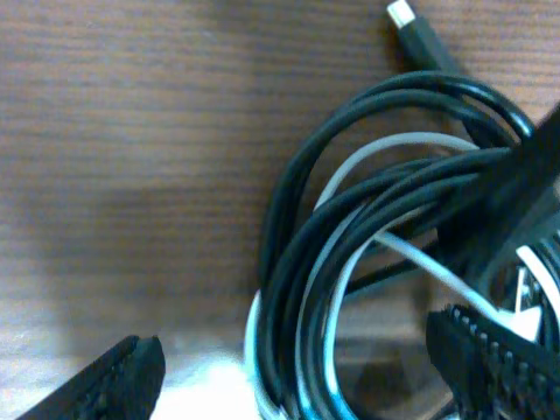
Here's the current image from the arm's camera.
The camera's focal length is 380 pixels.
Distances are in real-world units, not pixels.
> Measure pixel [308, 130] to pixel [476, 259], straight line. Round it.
6 cm.
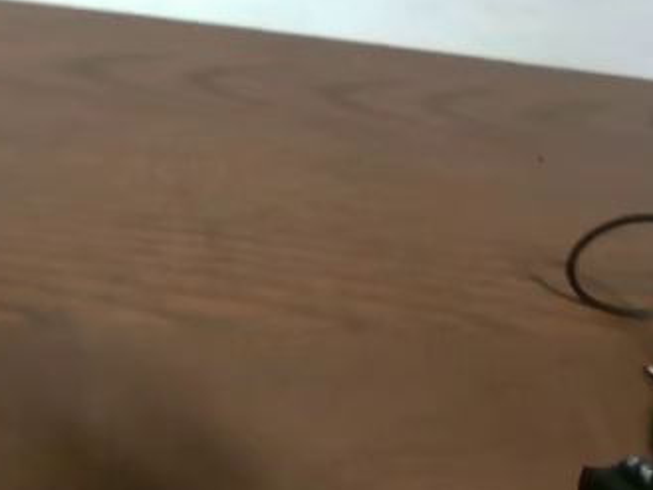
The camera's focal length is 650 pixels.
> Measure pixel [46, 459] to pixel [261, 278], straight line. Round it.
15 cm.
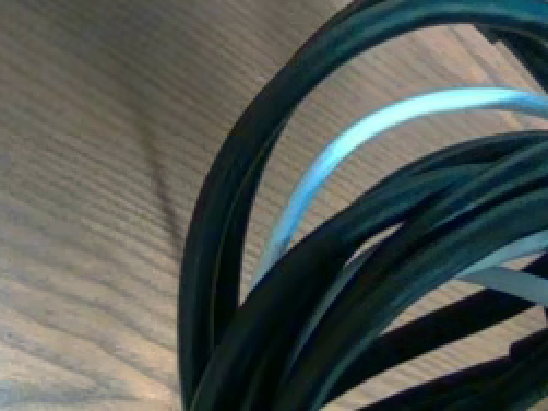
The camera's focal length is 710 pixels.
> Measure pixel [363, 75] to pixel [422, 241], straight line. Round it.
21 cm.
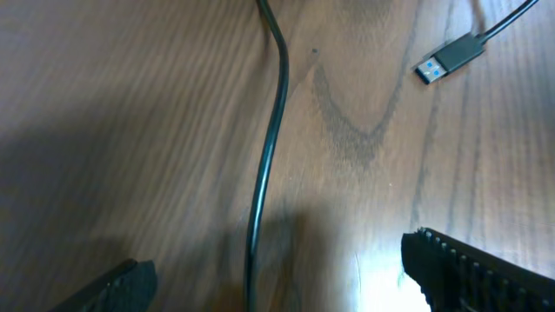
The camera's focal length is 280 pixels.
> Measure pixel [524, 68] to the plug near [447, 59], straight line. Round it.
5 cm.
